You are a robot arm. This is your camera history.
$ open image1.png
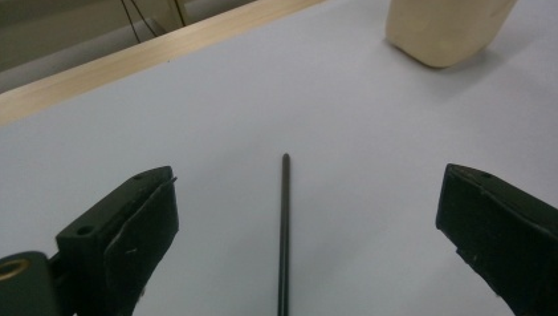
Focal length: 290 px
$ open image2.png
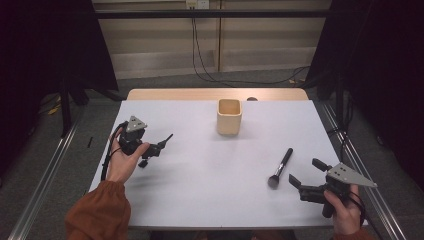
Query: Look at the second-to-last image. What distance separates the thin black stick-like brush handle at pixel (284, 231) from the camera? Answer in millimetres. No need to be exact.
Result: 183 mm.
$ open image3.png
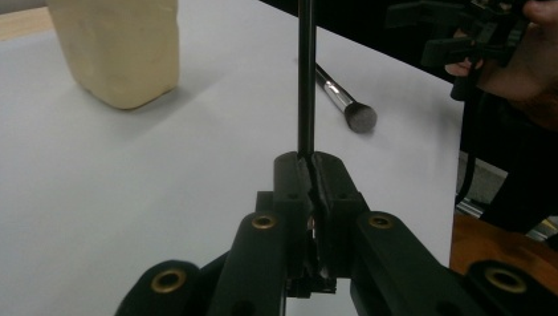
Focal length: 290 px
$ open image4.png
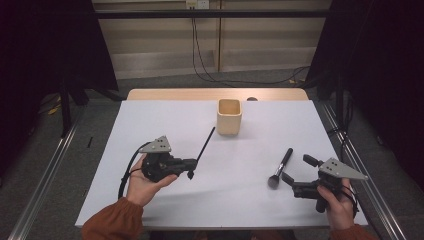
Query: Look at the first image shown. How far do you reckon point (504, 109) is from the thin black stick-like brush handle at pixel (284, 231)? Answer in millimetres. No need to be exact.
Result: 207 mm.
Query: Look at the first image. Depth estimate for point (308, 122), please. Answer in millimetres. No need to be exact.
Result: 239 mm.
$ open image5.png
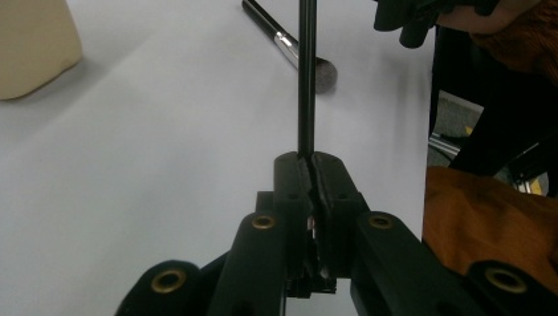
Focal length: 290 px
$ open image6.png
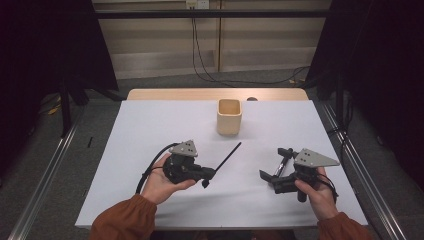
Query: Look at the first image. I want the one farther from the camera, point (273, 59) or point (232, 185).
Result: Point (273, 59).
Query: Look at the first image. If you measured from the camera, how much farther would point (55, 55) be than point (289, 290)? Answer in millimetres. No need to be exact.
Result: 969 mm.
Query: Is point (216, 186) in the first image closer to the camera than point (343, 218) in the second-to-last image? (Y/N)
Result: N.
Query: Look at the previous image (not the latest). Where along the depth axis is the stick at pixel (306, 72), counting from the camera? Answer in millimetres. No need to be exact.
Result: 103 mm.
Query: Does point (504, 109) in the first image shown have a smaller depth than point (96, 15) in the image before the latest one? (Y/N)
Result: Y.
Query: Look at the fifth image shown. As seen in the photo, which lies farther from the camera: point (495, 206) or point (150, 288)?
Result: Point (495, 206).
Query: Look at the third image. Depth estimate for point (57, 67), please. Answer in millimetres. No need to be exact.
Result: 300 mm.
